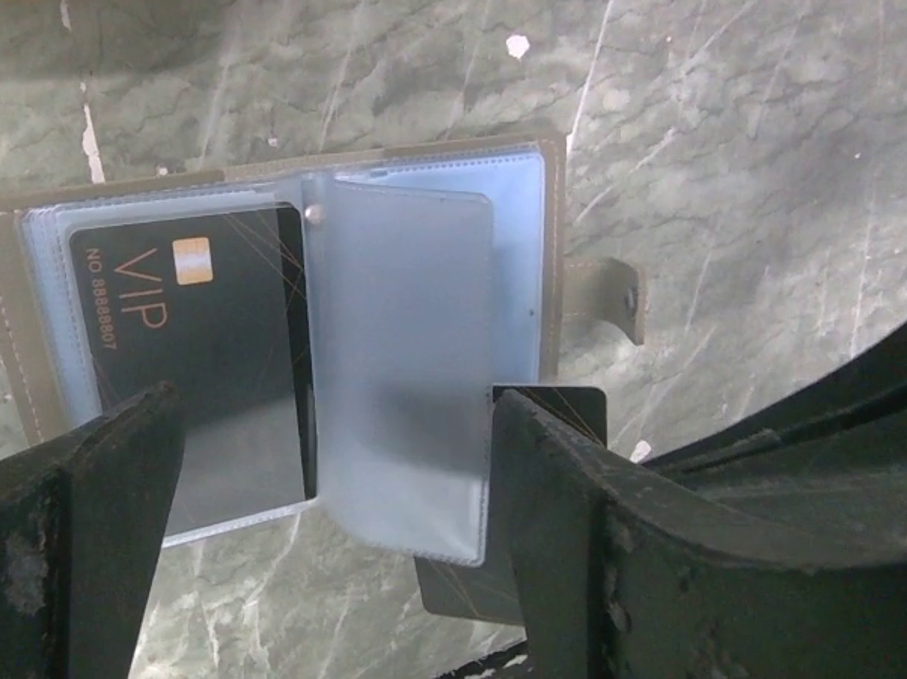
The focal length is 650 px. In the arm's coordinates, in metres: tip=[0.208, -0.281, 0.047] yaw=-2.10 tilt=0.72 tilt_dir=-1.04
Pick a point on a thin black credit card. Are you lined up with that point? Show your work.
Thin black credit card: pixel (189, 280)
Going straight down, the gripper lands at: (299, 359)
Offset right in the image: about -0.028 m
Offset up in the image: about 0.023 m
Image right, in the arm's axes = (cos(yaw), sin(yaw)) = (cos(-2.10), sin(-2.10)) = (-0.505, -0.863)
Image up, in the arm's axes = (-sin(yaw), cos(yaw)) = (0.863, -0.505)
Move = offset right * image right + offset up * image up = -0.028 * (-0.505, -0.863) + 0.023 * (0.863, -0.505) = (0.034, 0.013) m
New position = tip + move = (0.208, -0.281) + (0.034, 0.013) = (0.242, -0.268) m
Length of the move = sqrt(0.034^2 + 0.013^2) = 0.036 m
Lined up (within 0.02 m)? 0.036 >= 0.02, so no
